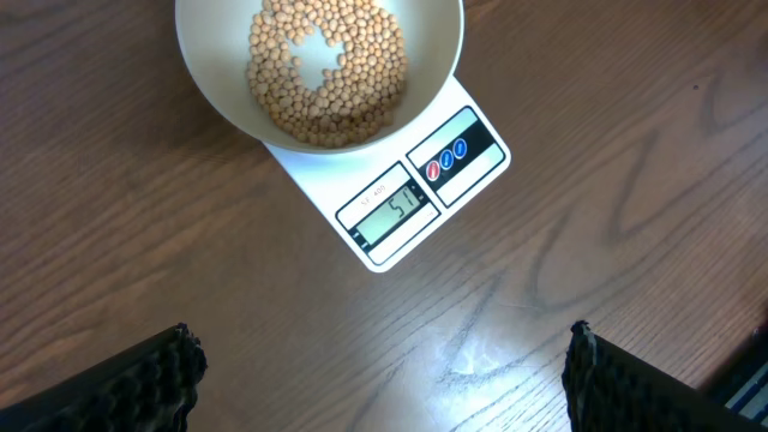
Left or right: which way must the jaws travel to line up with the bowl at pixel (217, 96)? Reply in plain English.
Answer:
Left.
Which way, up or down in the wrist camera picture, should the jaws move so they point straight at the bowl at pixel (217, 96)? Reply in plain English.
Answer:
Go up.
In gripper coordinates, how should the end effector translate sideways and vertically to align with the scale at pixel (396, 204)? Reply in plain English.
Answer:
Move the gripper 0.8 cm to the right and 5.6 cm down.
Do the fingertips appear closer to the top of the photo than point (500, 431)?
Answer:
Yes.
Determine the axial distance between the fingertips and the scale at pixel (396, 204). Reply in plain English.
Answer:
Something like 21.2 cm.
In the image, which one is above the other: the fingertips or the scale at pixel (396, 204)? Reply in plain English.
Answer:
In the image, the scale at pixel (396, 204) is above the fingertips.
